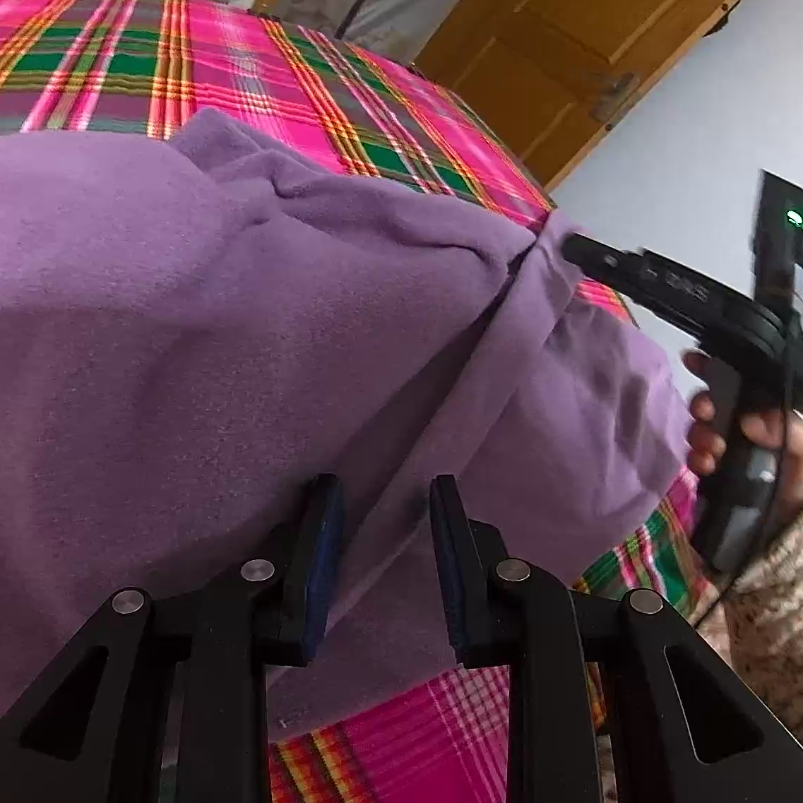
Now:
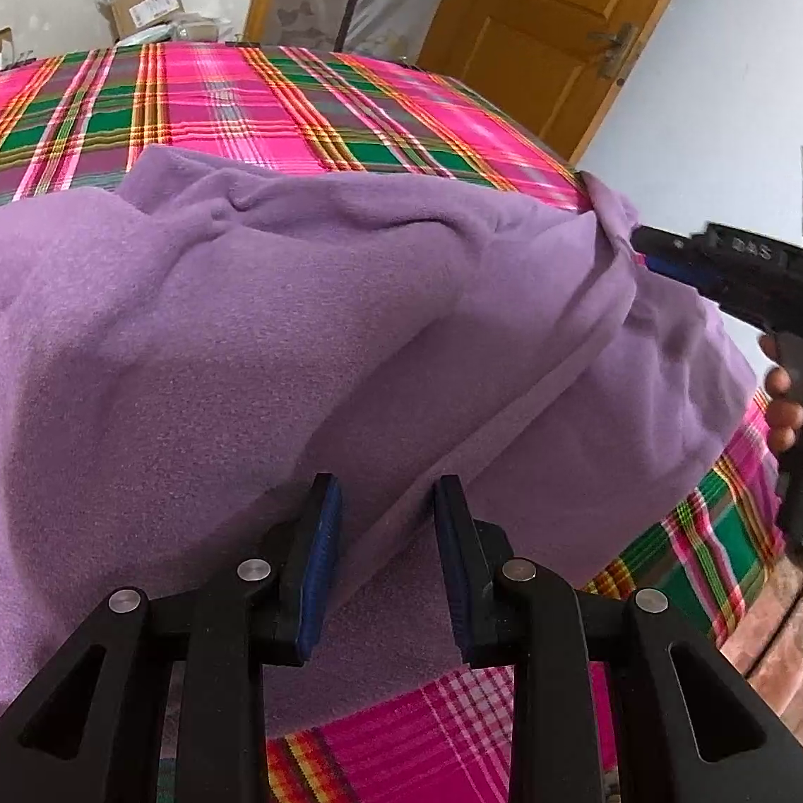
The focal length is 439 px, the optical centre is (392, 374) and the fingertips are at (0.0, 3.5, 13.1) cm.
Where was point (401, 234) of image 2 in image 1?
[439, 256]
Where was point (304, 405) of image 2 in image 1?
[353, 411]
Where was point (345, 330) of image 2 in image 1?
[391, 344]
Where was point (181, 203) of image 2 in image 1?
[223, 176]
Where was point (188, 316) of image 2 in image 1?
[244, 303]
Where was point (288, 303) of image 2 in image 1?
[347, 308]
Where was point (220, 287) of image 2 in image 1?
[281, 278]
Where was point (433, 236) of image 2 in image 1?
[466, 264]
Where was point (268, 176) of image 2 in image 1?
[312, 168]
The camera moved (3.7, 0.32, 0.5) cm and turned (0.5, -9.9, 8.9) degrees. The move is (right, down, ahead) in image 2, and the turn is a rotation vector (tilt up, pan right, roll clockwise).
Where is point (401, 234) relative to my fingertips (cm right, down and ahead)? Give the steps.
In image 1: (439, 256)
Lens distortion: small
With the camera's turn undone = (439, 256) rotated by (-0.5, 9.9, -8.9) degrees = (498, 245)
Parallax in x = 498 - 401 = 97 px
Pixels from centre = 498 - 392 = 106 px
Depth = (focal length * move right - pixels from centre * move ahead) / parallax = (439 * 3.7 - 106 * 0.5) / 97 = (1624.3 - 53) / 97 = 1571.3 / 97 = 16.2 cm
Right of the camera = (x - centre x) * depth / focal length = (401 - 392) * 16.2 / 439 = 0.3 cm
Down from the camera = (y - centre y) * depth / focal length = (234 - 374) * 16.2 / 439 = -5.2 cm
From the fingertips = (right, down, depth) - fingertips = (0.3, -5.2, 16.2) - (0.0, 3.5, 13.1) = (0.3, -8.7, 3.1) cm
Would closing now pinch that exact spot? no
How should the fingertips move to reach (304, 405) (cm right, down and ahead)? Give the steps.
In image 1: (353, 411)
Lens distortion: small
With the camera's turn undone = (353, 411) rotated by (-0.5, 9.9, -8.9) degrees = (435, 415)
Parallax in x = 435 - 304 = 131 px
Pixels from centre = 435 - 392 = 43 px
Depth = (focal length * move right - pixels from centre * move ahead) / parallax = (439 * 3.7 - 43 * 0.5) / 131 = (1624.3 - 21.5) / 131 = 1602.8 / 131 = 12.2 cm
Right of the camera = (x - centre x) * depth / focal length = (304 - 392) * 12.2 / 439 = -2.4 cm
Down from the camera = (y - centre y) * depth / focal length = (405 - 374) * 12.2 / 439 = 0.9 cm
From the fingertips = (right, down, depth) - fingertips = (-2.4, 0.9, 12.2) - (0.0, 3.5, 13.1) = (-2.4, -2.6, -0.9) cm
Would closing now pinch that exact spot? no
